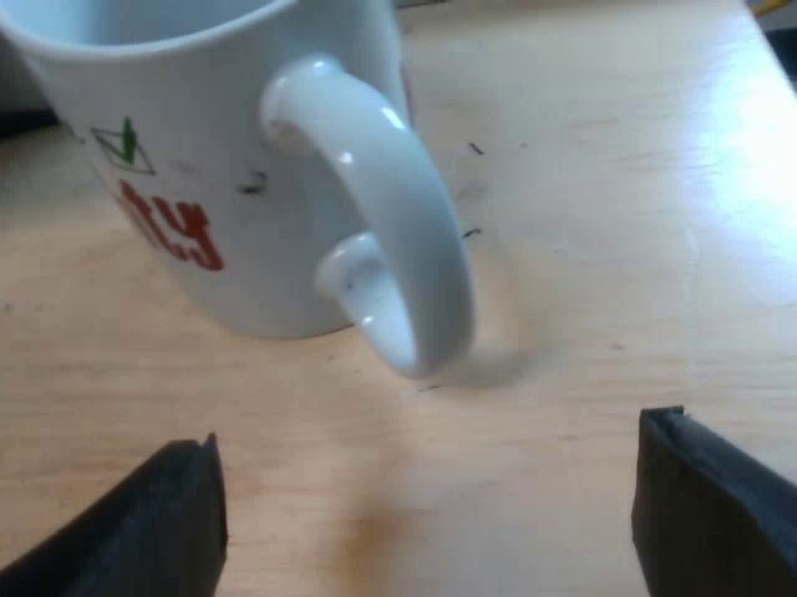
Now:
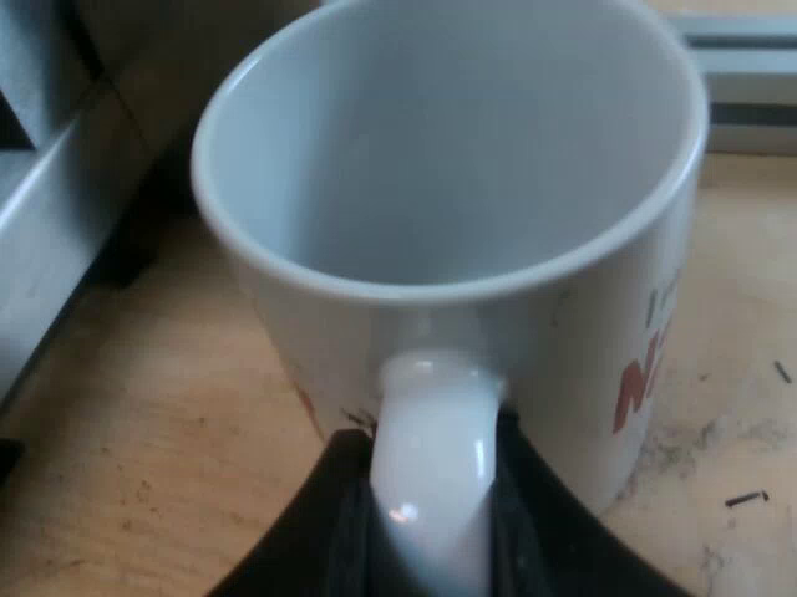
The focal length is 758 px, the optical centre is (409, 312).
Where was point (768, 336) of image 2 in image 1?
[464, 127]
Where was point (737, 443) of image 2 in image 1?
[452, 202]
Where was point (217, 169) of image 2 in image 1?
out of view
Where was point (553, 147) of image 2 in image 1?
out of view
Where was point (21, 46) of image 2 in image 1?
out of view
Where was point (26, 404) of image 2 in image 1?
out of view
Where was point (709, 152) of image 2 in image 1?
[402, 8]
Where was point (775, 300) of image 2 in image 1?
[465, 102]
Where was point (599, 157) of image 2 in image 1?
out of view
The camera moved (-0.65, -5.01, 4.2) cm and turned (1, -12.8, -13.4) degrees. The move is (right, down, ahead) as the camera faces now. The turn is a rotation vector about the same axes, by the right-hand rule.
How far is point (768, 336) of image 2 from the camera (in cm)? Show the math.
Match in image 1: (464, 127)
Lens distortion: small
Without the rotation = (464, 127) rotated by (-1, 12.8, 13.4) degrees = (681, 171)
Shift in y = 171 − 336 = -165 px
Pixels from centre = 171 − 312 = -141 px
Depth = (focal length × move down − pixels from centre × move ahead) ÷ shift = (758 × (-5.01) − (-141) × 4.2) ÷ (-165) = (-3797.58 − (-592.2)) ÷ (-165) = -3205.38 ÷ (-165) = 19.4 cm
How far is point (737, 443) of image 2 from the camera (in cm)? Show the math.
Match in image 1: (452, 202)
Lens distortion: small
Without the rotation = (452, 202) rotated by (-1, 12.8, 13.4) degrees = (649, 245)
Shift in y = 245 − 443 = -198 px
Pixels from centre = 245 − 312 = -67 px
Depth = (focal length × move down − pixels from centre × move ahead) ÷ shift = (758 × (-5.01) − (-67) × 4.2) ÷ (-198) = (-3797.58 − (-281.4)) ÷ (-198) = -3516.18 ÷ (-198) = 17.8 cm
